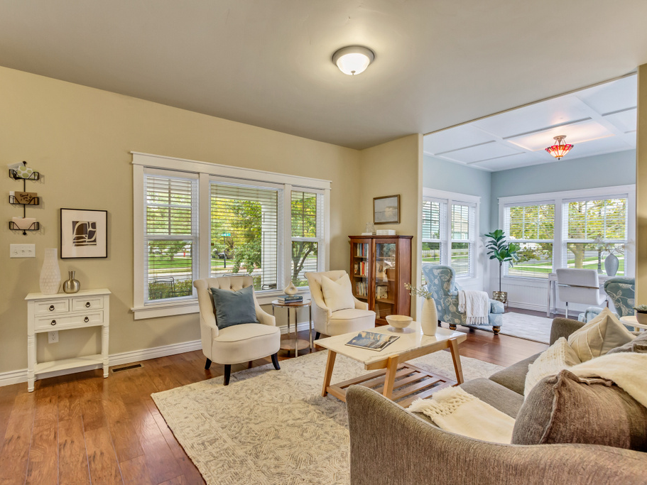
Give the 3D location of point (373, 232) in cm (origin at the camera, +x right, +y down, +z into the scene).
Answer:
(74, -15, 504)

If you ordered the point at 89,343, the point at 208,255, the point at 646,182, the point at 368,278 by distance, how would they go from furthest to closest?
the point at 368,278
the point at 208,255
the point at 89,343
the point at 646,182

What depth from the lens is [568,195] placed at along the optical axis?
6.00 meters

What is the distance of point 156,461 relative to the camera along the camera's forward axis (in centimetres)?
192

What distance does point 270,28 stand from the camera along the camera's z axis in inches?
93.4

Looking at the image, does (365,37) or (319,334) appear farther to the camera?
(319,334)

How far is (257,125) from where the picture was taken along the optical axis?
430cm

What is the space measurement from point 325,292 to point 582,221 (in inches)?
194

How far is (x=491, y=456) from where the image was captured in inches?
30.3

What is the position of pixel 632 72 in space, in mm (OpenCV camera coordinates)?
(2589, -1423, 2890)

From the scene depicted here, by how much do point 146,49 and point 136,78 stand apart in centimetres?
57

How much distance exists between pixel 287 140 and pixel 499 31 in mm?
2854

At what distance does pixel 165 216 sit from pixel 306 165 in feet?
6.64

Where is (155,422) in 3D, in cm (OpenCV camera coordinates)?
(-114, 123, 233)

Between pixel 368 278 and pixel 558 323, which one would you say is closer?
pixel 558 323

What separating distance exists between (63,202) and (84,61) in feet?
4.08

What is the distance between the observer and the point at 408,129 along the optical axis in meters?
4.45

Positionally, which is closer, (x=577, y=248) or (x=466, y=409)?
(x=466, y=409)

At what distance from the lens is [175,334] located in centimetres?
379

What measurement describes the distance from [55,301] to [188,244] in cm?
135

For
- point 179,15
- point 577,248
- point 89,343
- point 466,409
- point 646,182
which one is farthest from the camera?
point 577,248

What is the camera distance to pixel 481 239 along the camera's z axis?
6936 millimetres

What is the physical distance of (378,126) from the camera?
14.2ft
